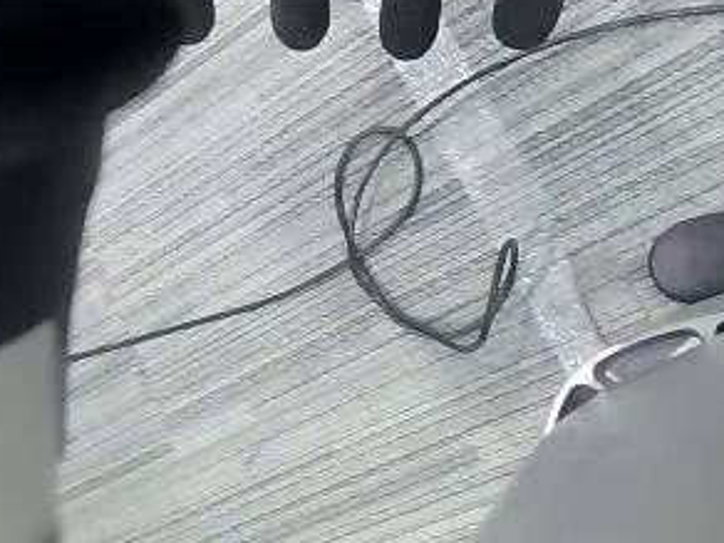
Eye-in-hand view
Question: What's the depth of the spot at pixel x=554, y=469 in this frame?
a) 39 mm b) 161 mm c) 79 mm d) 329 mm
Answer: b) 161 mm

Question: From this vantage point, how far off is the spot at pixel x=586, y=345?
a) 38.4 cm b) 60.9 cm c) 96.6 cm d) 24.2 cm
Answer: b) 60.9 cm

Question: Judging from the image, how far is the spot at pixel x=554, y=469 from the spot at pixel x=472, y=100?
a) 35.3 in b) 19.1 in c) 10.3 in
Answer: b) 19.1 in

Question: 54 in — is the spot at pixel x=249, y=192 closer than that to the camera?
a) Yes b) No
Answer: a) Yes

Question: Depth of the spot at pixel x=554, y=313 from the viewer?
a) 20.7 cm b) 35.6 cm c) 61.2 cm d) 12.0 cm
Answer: c) 61.2 cm

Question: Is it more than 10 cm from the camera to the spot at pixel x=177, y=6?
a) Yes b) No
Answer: b) No

